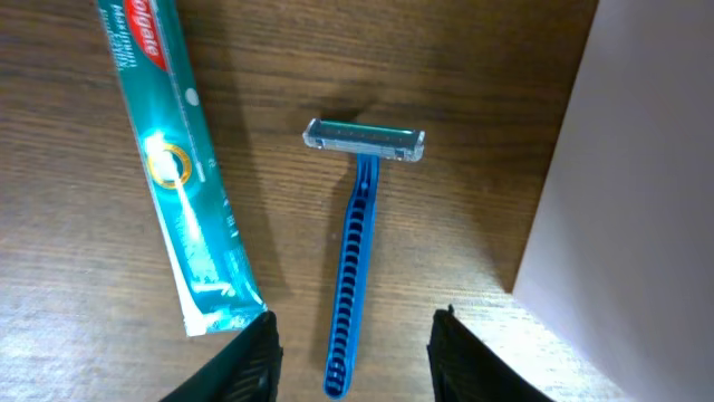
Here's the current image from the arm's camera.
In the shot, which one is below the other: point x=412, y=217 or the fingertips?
the fingertips
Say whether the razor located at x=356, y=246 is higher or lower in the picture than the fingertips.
higher
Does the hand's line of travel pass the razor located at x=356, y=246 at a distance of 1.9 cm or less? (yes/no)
yes
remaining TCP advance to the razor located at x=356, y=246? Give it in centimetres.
~5.3 cm
